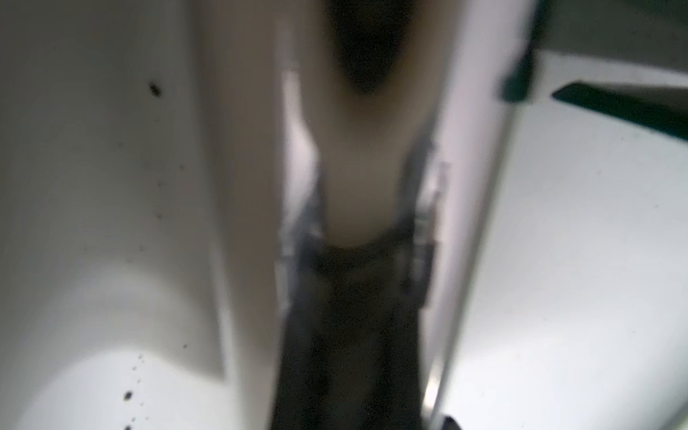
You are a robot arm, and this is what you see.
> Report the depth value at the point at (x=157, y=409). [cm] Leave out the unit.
9.4
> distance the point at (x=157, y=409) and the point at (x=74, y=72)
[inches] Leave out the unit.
2.8
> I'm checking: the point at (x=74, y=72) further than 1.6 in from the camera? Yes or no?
yes
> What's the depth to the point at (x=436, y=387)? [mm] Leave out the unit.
106
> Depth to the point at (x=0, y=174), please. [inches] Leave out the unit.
2.7
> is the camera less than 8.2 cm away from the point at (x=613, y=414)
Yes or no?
no
